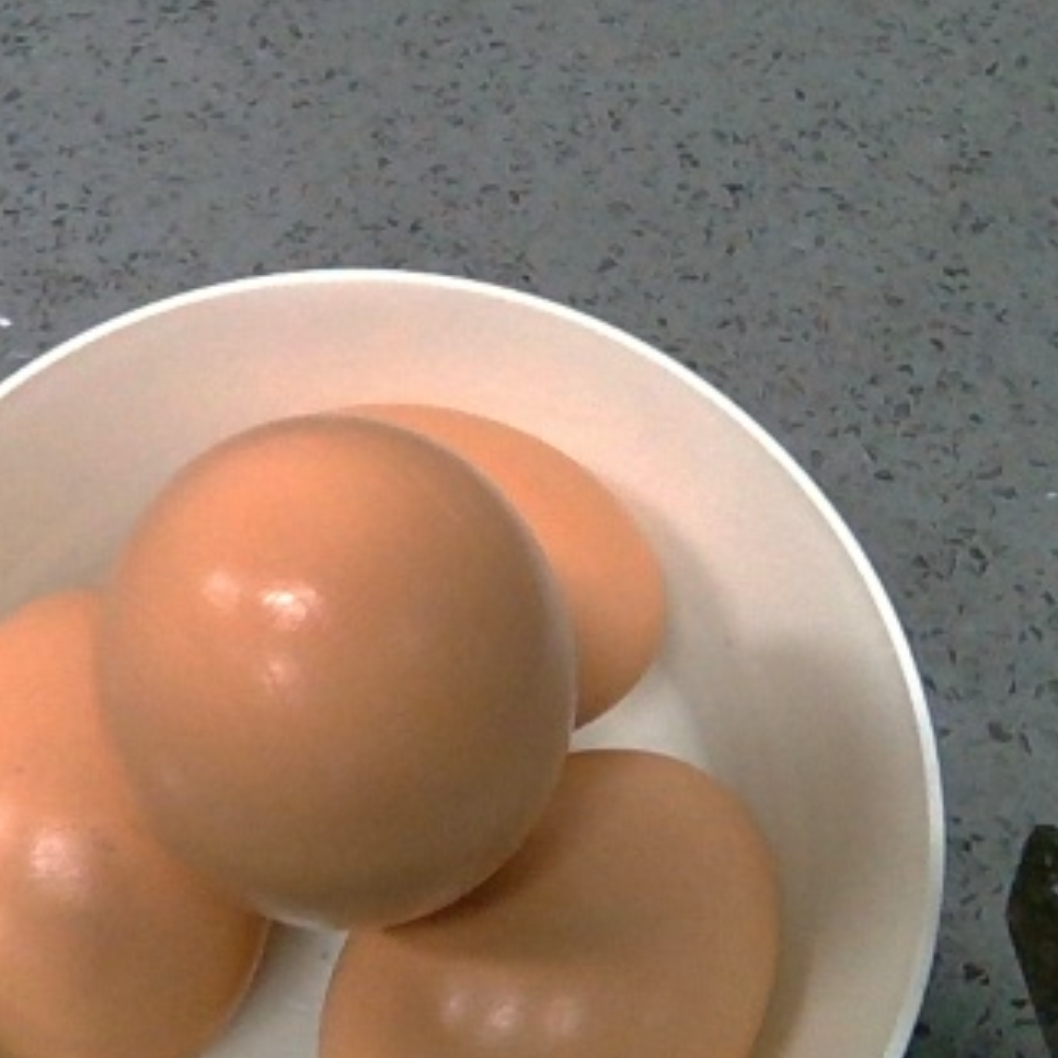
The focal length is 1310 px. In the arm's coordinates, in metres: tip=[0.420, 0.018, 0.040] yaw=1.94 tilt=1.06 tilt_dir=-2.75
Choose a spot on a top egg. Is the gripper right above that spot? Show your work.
Top egg: at (340, 662)
Going straight down, the gripper lands at: (442, 911)
Offset right in the picture: about -0.008 m
Offset up in the picture: about 0.013 m
Picture right, in the arm's axes = (cos(yaw), sin(yaw)) = (cos(1.94), sin(1.94)) = (-0.361, 0.933)
Picture up, in the arm's axes = (-sin(yaw), cos(yaw)) = (-0.933, -0.361)
Move = offset right * picture right + offset up * picture up = -0.008 * (-0.361, 0.933) + 0.013 * (-0.933, -0.361) = (-0.009, -0.012) m
New position = tip + move = (0.420, 0.018) + (-0.009, -0.012) = (0.411, 0.006) m
Length of the move = sqrt((-0.009)^2 + (-0.012)^2) = 0.015 m
Lined up (within 0.02 m)? 0.015 < 0.02, so yes
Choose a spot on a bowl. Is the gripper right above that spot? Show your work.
Bowl: at (839, 655)
Going straight down, the gripper lands at: (442, 911)
Offset right in the picture: about 0.045 m
Offset up in the picture: about 0.032 m
Picture right, in the arm's axes = (cos(yaw), sin(yaw)) = (cos(1.94), sin(1.94)) = (-0.361, 0.933)
Picture up, in the arm's axes = (-sin(yaw), cos(yaw)) = (-0.933, -0.361)
Move = offset right * picture right + offset up * picture up = 0.045 * (-0.361, 0.933) + 0.032 * (-0.933, -0.361) = (-0.046, 0.030) m
New position = tip + move = (0.420, 0.018) + (-0.046, 0.030) = (0.374, 0.048) m
Length of the move = sqrt((-0.046)^2 + 0.030^2) = 0.055 m
Lined up (within 0.02 m)? 0.055 >= 0.02, so no
